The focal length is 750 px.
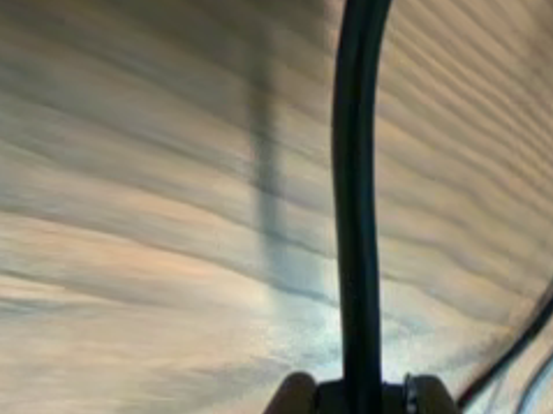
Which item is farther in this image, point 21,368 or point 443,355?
point 443,355

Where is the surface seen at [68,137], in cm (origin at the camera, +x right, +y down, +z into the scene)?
(-2.8, -1.0, 10.7)

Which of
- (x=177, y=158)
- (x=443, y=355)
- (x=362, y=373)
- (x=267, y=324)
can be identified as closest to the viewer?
(x=362, y=373)

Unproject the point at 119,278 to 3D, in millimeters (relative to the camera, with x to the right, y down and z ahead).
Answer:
(-25, 12, 130)

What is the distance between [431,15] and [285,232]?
5.0 centimetres

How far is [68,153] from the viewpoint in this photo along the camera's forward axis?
0.108 m

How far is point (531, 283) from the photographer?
251 millimetres

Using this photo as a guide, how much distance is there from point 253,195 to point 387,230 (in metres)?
0.046

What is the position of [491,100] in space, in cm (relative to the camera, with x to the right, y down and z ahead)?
(4.9, -2.4, 16.6)

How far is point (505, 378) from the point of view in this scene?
28.8cm

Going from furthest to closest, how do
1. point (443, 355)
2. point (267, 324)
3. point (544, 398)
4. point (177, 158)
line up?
point (544, 398) → point (443, 355) → point (267, 324) → point (177, 158)

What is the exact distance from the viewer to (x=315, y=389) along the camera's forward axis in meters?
0.090

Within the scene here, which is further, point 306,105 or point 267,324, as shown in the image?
point 267,324

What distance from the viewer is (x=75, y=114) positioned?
105 millimetres

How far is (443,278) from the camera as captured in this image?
20.5 cm

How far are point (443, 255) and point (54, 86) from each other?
12.4 cm

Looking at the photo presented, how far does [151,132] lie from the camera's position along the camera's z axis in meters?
0.115

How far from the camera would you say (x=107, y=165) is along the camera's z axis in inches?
4.48

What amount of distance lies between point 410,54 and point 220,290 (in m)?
0.058

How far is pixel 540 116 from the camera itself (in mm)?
184

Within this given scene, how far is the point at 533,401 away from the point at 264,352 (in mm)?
206
